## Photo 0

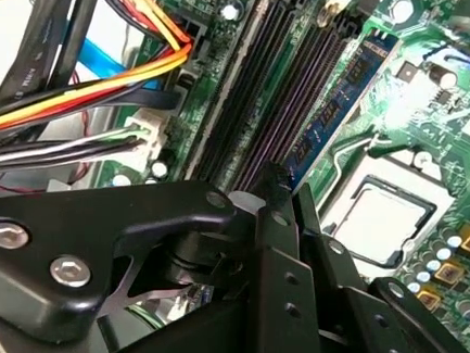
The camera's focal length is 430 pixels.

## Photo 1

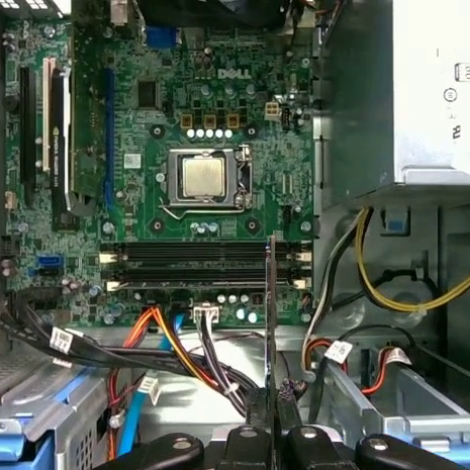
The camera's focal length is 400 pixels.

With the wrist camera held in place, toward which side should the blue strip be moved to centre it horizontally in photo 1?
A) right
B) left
A
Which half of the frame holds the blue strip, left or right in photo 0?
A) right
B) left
A
